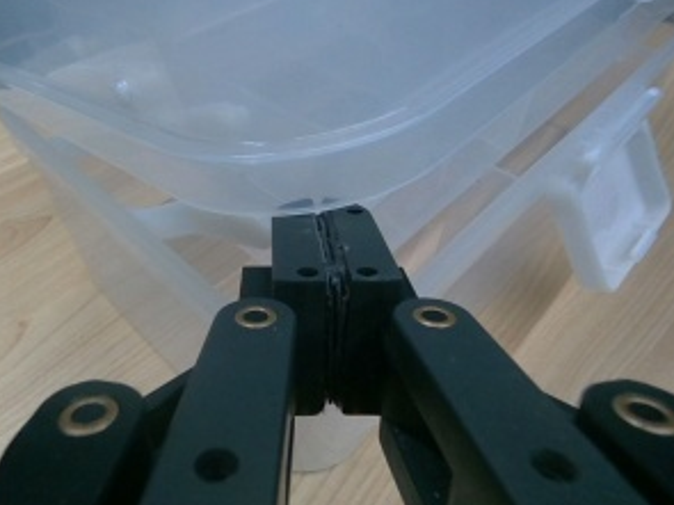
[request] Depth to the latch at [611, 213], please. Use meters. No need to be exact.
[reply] Approximately 0.21 m
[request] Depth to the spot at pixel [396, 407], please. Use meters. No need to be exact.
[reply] Approximately 0.08 m
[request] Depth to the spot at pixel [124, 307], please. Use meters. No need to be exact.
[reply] Approximately 0.22 m
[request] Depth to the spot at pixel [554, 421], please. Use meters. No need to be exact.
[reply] Approximately 0.06 m
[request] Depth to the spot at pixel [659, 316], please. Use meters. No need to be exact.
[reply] Approximately 0.26 m
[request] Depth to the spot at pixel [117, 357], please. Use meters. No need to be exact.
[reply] Approximately 0.22 m
